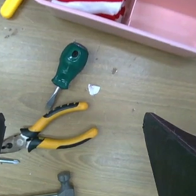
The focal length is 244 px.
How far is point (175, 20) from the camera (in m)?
0.326
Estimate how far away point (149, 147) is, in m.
0.137
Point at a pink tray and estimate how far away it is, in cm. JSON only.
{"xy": [193, 6], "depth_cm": 29.4}
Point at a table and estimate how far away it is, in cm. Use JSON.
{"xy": [162, 98], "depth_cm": 33.2}
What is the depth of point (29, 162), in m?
0.339
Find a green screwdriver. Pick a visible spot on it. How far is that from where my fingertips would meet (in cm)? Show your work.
Where the fingertips would meet: at (72, 119), depth ≈ 14.9 cm
Green screwdriver: at (67, 61), depth ≈ 30.1 cm
Forward = object depth - fingertip depth = 30.1 - 14.9 = 15.2 cm
Right of the fingertips ≈ -1.3 cm
Down from the fingertips ≈ -5.1 cm
Distance = √(forward² + right² + down²) = √(15.2² + (-1.3)² + (-5.1)²) = 16.1 cm
